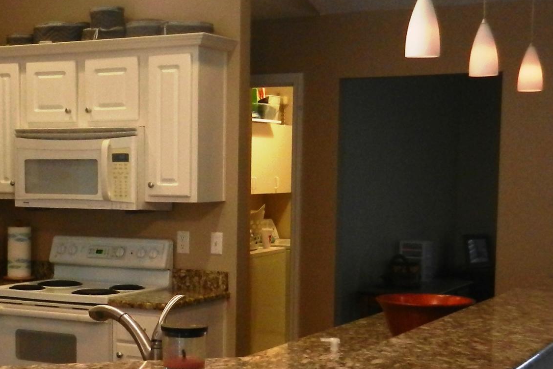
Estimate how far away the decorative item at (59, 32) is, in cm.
564.2
